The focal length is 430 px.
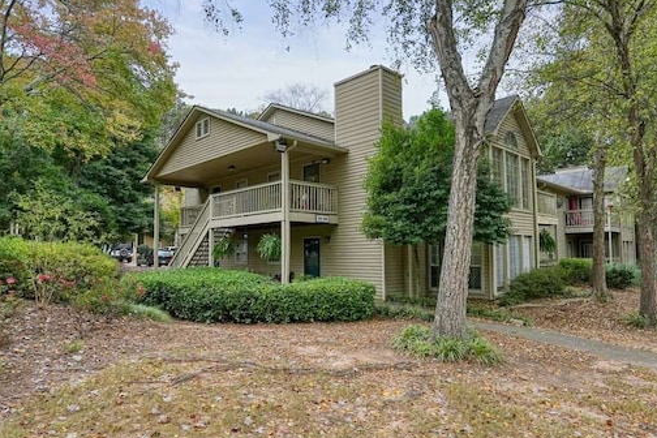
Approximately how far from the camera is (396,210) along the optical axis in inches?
434

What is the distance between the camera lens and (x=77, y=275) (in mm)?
8970

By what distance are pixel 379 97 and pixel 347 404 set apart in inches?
415

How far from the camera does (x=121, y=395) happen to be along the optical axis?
178 inches

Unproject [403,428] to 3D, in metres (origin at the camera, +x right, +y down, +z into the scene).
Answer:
(0.71, 1.96, 3.93)

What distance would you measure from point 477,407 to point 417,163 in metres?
7.45

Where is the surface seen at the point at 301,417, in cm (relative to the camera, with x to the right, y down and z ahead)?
(-25, 191, 409)

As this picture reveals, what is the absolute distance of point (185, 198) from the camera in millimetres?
23192

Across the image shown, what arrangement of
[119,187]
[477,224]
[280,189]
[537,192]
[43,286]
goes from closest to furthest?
[43,286] → [477,224] → [280,189] → [537,192] → [119,187]

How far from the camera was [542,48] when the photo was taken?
1088 centimetres

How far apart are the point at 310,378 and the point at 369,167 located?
7.77 m

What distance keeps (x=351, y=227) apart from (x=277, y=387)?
944cm

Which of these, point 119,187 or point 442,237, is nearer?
point 442,237

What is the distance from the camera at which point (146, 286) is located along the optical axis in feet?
35.1

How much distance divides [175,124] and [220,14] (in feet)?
121

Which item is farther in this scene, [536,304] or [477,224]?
[536,304]

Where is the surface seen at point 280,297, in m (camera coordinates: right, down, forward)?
(-1.07, 1.80, 9.75)

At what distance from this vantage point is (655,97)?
938cm

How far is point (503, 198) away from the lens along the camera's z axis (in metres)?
10.8

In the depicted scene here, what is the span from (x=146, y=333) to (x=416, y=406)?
5229mm

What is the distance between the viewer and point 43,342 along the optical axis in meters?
6.51

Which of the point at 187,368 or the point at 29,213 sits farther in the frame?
the point at 29,213

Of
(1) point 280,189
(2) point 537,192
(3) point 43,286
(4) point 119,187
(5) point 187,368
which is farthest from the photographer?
(4) point 119,187
